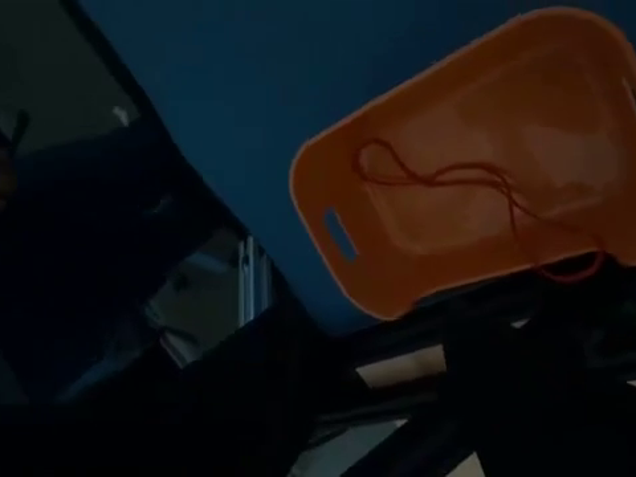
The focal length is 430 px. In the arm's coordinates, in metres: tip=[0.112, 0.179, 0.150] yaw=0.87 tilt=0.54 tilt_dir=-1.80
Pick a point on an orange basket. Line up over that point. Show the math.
Orange basket: at (534, 105)
Spot straight below the gripper: (491, 136)
Offset right in the picture: about 0.016 m
Offset up in the picture: about 0.018 m
Picture right, in the arm's axes = (cos(yaw), sin(yaw)) = (cos(0.87), sin(0.87)) = (0.645, 0.764)
Picture up, in the arm's axes = (-sin(yaw), cos(yaw)) = (-0.764, 0.645)
Move = offset right * picture right + offset up * picture up = 0.016 * (0.645, 0.764) + 0.018 * (-0.764, 0.645) = (-0.003, 0.024) m
Target = tip + move = (0.112, 0.179) + (-0.003, 0.024) = (0.109, 0.203) m
Length of the move = sqrt((-0.003)^2 + 0.024^2) = 0.024 m
Lined up before moving (within 0.02 m)? 0.024 >= 0.02, so no
